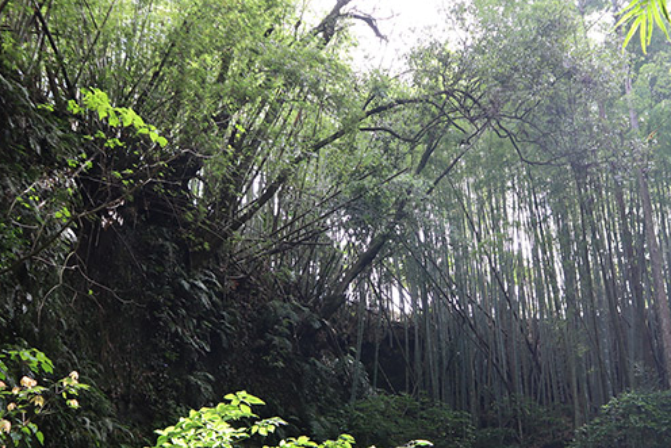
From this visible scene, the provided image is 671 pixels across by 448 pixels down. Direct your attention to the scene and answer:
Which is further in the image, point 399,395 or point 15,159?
point 399,395

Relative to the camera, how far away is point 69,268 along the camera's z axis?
4.86 m

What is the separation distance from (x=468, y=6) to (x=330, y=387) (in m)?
4.32

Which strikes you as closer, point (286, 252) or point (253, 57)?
point (253, 57)

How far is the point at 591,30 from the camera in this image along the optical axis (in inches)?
359

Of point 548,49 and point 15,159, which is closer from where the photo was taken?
point 15,159

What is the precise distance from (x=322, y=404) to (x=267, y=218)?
1999mm

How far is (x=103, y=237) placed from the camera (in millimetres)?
5655

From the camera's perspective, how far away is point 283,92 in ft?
19.2

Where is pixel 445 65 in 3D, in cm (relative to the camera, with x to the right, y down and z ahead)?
(119, -166, 771)

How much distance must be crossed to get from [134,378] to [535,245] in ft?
18.0

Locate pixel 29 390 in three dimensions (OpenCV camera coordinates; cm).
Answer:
(-122, 68, 300)

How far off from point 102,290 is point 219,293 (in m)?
1.36

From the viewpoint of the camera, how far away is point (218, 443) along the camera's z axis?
2.46 meters

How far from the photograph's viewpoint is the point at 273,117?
6208mm

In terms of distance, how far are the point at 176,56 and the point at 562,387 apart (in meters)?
6.55

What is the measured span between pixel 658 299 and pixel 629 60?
3055 millimetres

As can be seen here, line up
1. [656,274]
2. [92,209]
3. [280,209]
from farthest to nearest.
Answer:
[656,274] > [280,209] > [92,209]

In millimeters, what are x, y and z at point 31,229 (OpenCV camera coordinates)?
(-1661, 51, 4226)

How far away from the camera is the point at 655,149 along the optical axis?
368 inches

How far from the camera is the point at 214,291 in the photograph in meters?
6.55

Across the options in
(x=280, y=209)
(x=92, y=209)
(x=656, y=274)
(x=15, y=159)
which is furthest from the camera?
(x=656, y=274)

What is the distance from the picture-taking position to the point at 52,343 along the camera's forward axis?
14.5 ft
